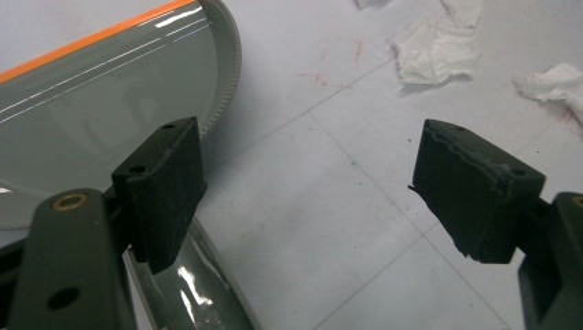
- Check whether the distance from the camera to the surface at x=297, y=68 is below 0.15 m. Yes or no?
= No.
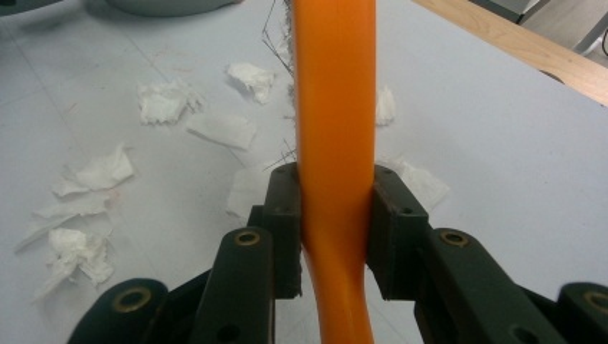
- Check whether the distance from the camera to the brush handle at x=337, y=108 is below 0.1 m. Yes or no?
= Yes.
